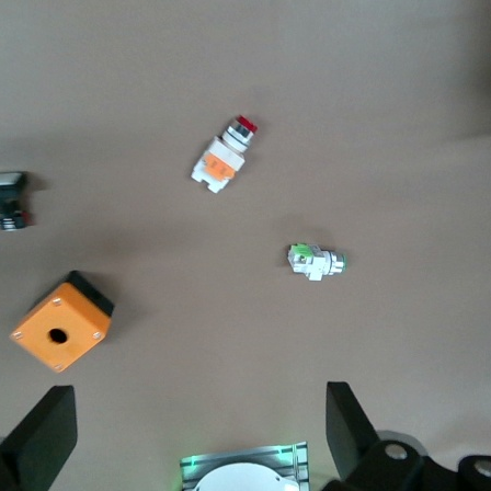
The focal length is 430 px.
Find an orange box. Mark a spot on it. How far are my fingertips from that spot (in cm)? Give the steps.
Where the fingertips would meet: pixel (203, 393), depth ≈ 16.4 cm
Orange box: pixel (69, 321), depth ≈ 45.8 cm
Ahead = object depth - fingertip depth = 45.8 - 16.4 = 29.4 cm
Right of the fingertips ≈ -16.3 cm
Down from the fingertips ≈ 3.4 cm
Straight-line distance = √(ahead² + right² + down²) = √(29.4² + (-16.3)² + 3.4²) = 33.8 cm
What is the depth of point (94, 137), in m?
0.446
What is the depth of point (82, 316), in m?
0.457
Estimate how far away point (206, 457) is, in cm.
63.9
